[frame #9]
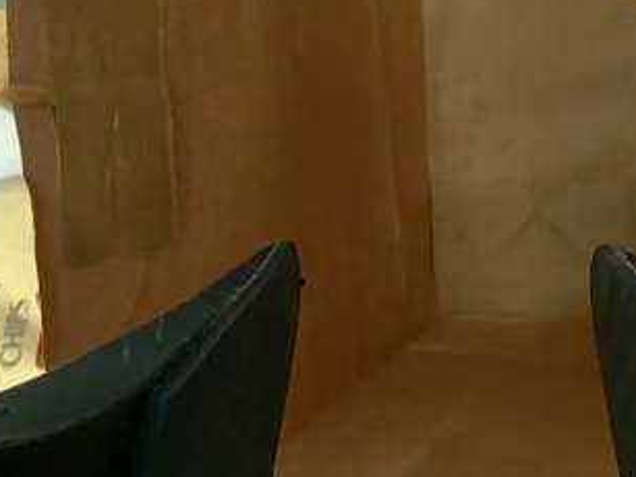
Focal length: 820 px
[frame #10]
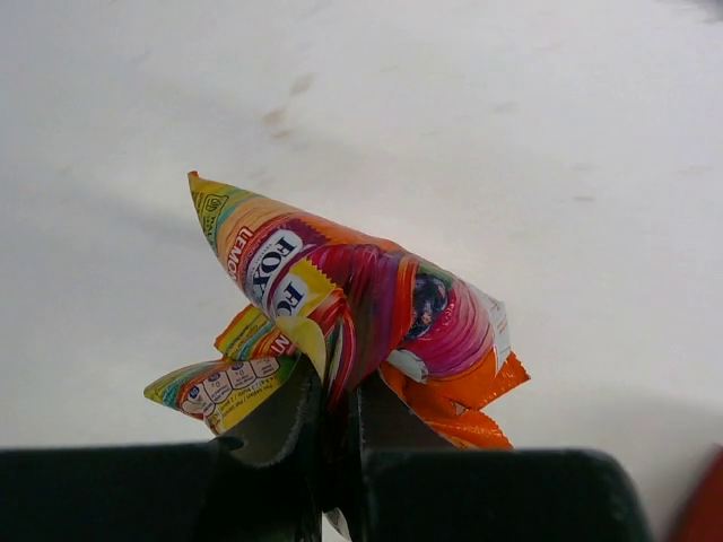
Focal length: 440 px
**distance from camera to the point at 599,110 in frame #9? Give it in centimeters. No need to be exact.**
38 cm

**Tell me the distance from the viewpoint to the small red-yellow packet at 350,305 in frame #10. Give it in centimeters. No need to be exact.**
11 cm

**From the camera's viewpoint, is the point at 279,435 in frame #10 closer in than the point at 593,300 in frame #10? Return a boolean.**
True

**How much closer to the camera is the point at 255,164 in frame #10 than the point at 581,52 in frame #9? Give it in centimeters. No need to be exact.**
9 cm

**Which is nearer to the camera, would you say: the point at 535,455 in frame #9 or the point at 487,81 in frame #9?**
The point at 535,455 in frame #9

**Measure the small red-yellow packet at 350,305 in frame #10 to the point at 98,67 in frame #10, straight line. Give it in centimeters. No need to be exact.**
27 cm

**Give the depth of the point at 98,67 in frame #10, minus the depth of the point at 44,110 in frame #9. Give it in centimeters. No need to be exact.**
7 cm

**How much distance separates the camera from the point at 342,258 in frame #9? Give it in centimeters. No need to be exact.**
33 cm

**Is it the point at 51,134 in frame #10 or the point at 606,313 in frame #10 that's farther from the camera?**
The point at 606,313 in frame #10

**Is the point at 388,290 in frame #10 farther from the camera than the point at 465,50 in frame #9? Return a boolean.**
False

